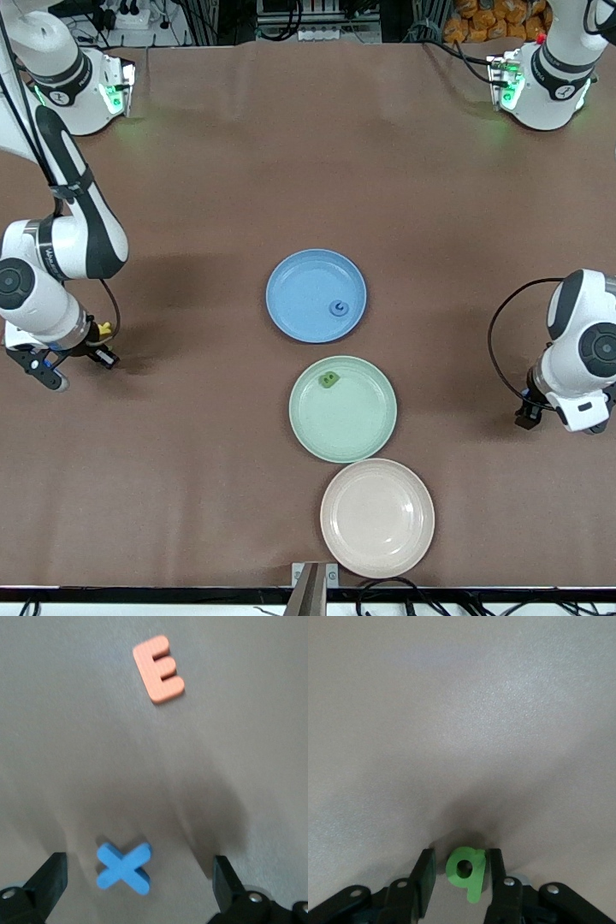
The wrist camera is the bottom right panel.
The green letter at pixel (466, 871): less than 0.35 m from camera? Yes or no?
Yes

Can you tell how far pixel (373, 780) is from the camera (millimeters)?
160 mm

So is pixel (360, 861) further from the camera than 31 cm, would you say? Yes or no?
No

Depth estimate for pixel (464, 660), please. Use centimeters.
15.0 cm

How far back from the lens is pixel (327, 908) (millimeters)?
101 mm

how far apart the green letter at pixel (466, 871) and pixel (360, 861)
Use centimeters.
6.9 cm

